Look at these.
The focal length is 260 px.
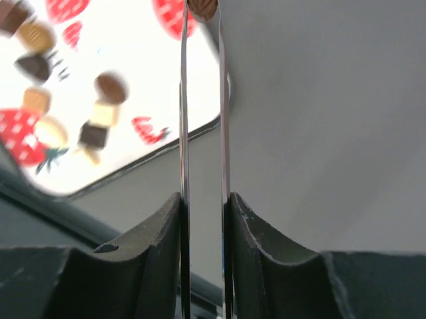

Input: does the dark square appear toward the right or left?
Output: left
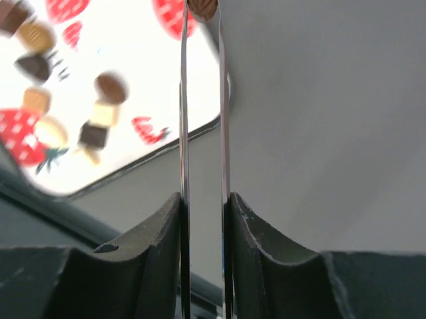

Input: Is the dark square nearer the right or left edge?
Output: left
